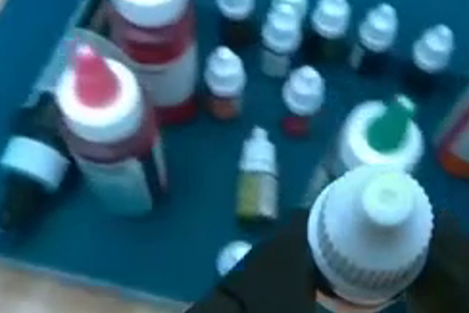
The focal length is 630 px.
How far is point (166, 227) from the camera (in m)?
0.30
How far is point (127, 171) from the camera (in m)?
0.25
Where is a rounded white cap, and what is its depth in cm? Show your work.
Position in the image: (225, 70)
Endpoints: (224, 47), (224, 96)
Size in the image = 96 - 47 = 49 px
Physical size ~ 2.4 cm
Depth = focal length * physical size / size in the image = 630 * 2.4 / 49 = 30.9 cm
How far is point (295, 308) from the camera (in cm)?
6.9
